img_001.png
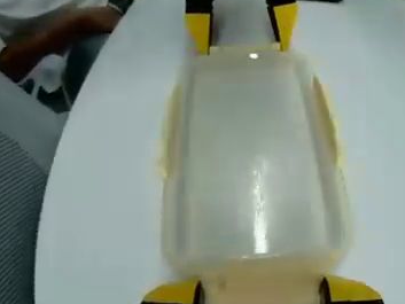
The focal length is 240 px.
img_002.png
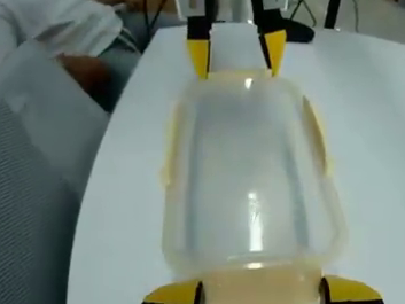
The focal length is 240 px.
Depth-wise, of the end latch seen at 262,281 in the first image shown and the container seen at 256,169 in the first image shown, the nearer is the end latch.
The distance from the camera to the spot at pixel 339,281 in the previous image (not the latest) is 8.4 centimeters.
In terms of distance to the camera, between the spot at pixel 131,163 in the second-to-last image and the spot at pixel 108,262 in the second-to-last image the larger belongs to the spot at pixel 131,163 in the second-to-last image.
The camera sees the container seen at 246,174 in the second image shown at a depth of 22.2 centimeters.
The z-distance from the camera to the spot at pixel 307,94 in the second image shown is 31.5 centimeters.
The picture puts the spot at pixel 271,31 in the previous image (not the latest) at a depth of 23.6 centimeters.
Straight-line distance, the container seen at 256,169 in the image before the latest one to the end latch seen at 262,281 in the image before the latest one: 6.7 centimeters.
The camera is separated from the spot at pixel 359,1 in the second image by 253.7 centimeters.
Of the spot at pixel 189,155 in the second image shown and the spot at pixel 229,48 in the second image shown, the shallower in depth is the spot at pixel 189,155 in the second image shown.
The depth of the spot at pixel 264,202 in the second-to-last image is 13.4 centimeters.
